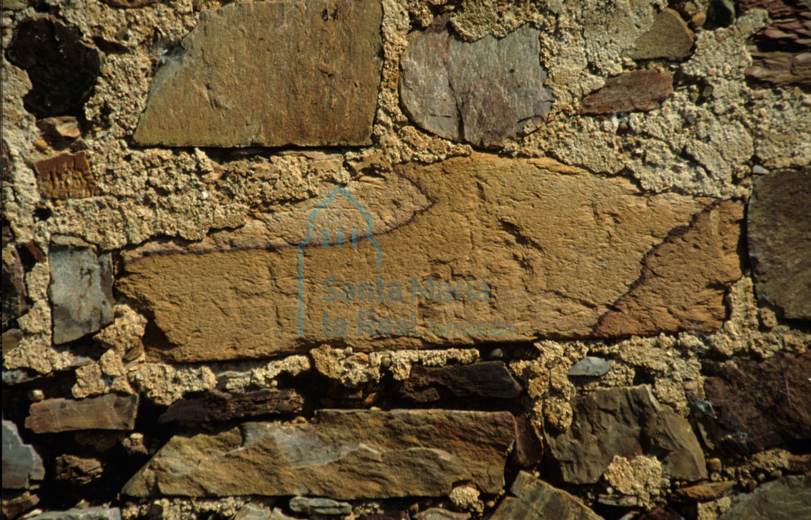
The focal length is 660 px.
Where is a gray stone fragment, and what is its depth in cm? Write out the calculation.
Position in the image: (474, 85)
Edges: (403, 75), (552, 98)
Size in pixels = √((552 - 403)² + (98 - 75)²) = 151 px
Physical size ≈ 14.4 cm
Depth = focal length × physical size / size in pixels = 660 × 14.4 / 151 = 62.9 cm
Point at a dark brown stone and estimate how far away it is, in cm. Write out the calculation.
Position in the image: (624, 435)
Edges: (546, 432), (696, 440)
Size in pixels = √((696 - 546)² + (440 - 432)²) = 150 px
Physical size ≈ 14.8 cm
Depth = focal length × physical size / size in pixels = 660 × 14.8 / 150 = 65.1 cm
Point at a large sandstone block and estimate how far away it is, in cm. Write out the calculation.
Position in the image: (444, 265)
Edges: (123, 290), (736, 242)
Size in pixels = √((736 - 123)² + (290 - 242)²) = 615 px
Physical size ≈ 59.4 cm
Depth = focal length × physical size / size in pixels = 660 × 59.4 / 615 = 63.7 cm
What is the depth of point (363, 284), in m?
0.640
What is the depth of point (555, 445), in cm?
64.9
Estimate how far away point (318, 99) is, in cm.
62.6
